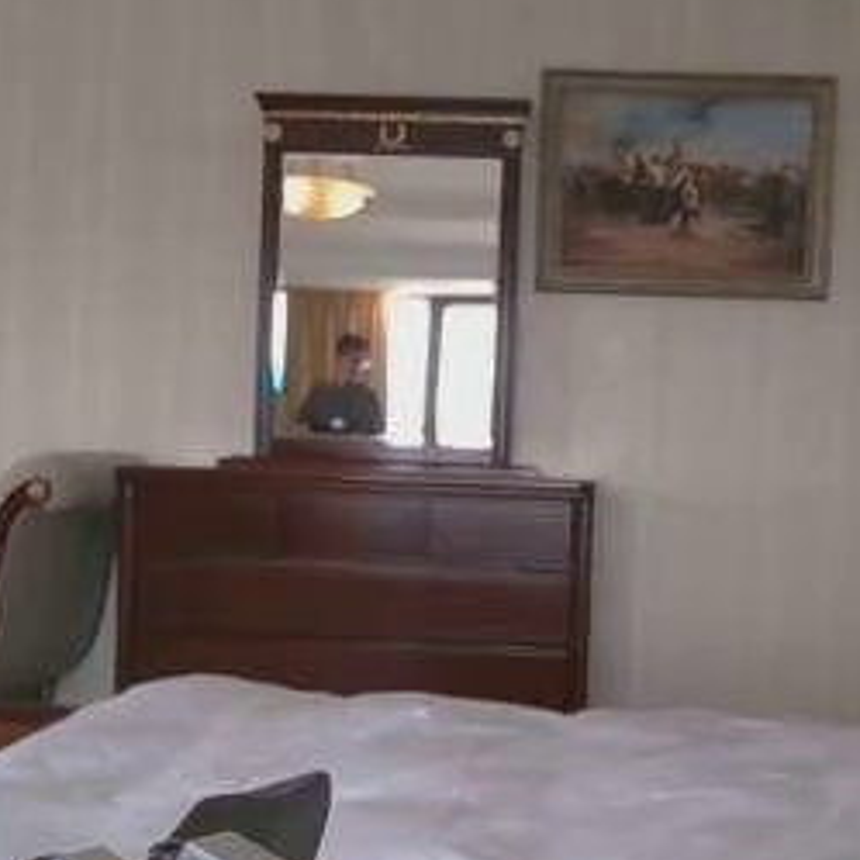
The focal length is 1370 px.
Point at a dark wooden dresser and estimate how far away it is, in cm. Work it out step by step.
Location: (305, 575)
Endpoints: (121, 569), (590, 593)
Span in the image = √((590 − 121)² + (593 − 569)²) = 470 px
Physical span ≈ 112.9 cm
Depth = focal length × physical span ÷ span in the image = 1370 × 112.9 ÷ 470 = 329.1 cm
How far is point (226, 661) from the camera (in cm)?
327.4
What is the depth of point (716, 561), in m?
3.73
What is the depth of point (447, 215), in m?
3.67
